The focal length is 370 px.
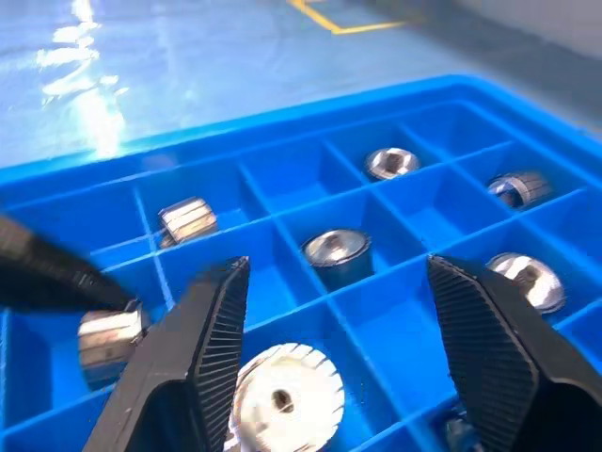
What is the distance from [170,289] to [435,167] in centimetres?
15.5

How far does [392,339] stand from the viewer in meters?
0.175

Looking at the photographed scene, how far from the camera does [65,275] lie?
10.1 cm

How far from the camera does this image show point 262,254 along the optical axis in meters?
0.189

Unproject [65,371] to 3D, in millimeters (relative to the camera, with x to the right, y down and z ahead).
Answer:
(-97, 61, 154)

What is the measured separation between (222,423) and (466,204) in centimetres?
18.5

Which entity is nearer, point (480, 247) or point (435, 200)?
point (480, 247)

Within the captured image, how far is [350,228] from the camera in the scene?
19.1 centimetres

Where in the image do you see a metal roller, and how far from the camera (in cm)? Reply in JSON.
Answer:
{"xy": [284, 404], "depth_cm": 13.4}

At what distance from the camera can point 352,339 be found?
5.69 inches

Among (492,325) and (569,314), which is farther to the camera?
(569,314)

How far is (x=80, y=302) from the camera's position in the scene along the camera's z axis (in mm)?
106

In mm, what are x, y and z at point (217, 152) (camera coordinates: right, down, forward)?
(-40, -39, 192)

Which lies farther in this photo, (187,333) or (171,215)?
(171,215)

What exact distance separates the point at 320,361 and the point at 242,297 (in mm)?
68

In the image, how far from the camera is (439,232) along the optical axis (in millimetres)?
218

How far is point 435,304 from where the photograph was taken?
9.4cm

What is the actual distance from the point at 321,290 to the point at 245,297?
7.1cm
